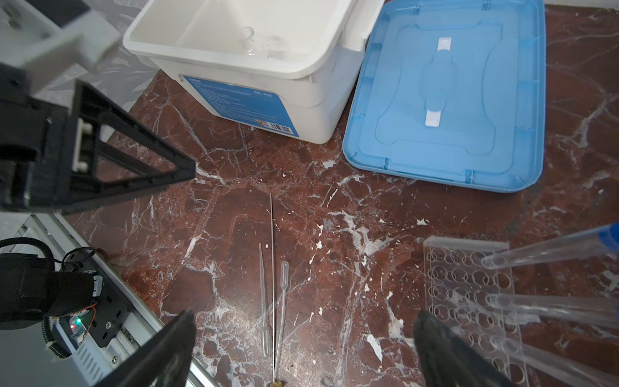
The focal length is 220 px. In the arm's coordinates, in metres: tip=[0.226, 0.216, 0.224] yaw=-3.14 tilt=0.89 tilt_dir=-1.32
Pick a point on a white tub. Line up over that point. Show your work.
White tub: pixel (301, 90)
Spot straight below the gripper: (346, 299)
Gap right in the picture ≈ -0.022 m
Gap up in the picture ≈ 0.209 m
Picture right, in the arm's axes = (cos(yaw), sin(yaw)) = (cos(-3.14), sin(-3.14)) = (-1.000, -0.002)
Picture up, in the arm's axes = (-sin(yaw), cos(yaw)) = (0.002, -1.000)
Move = gap right · picture right + gap up · picture up = -0.022 · (-1.000, -0.002) + 0.209 · (0.002, -1.000) = (0.022, -0.209) m
Goal = tip + move = (0.226, 0.216) + (0.022, -0.209) = (0.248, 0.007) m
Length of the move = √(0.022² + (-0.209)²) = 0.210 m
Already lined up (within 0.02 m)? 0.210 ≥ 0.02, so no
